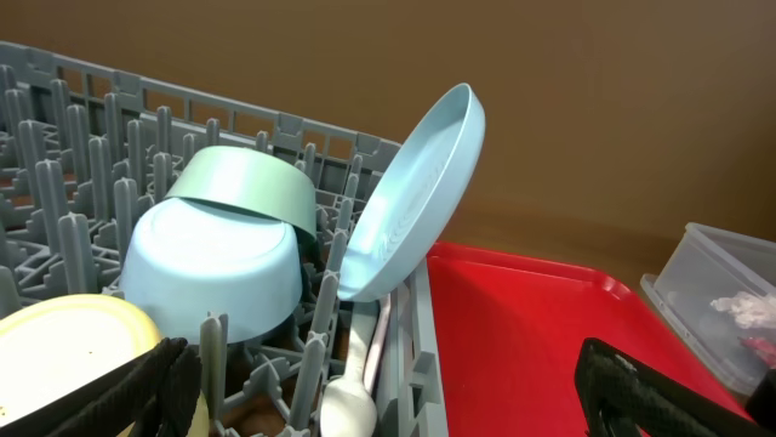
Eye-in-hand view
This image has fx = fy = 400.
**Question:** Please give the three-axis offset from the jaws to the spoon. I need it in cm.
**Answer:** Left: 2.0 cm, down: 11.2 cm, forward: 8.2 cm.

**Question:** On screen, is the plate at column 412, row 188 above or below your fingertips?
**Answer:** Above.

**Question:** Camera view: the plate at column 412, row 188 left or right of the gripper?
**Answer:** Right.

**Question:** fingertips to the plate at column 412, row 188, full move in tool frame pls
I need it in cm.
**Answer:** Right: 2.2 cm, down: 6.0 cm, forward: 26.3 cm.

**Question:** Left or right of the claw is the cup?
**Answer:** Left.

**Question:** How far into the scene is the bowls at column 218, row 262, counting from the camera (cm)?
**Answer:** About 22.6 cm.

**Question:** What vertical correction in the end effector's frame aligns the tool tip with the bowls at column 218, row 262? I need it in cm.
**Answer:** Down: 4.9 cm.

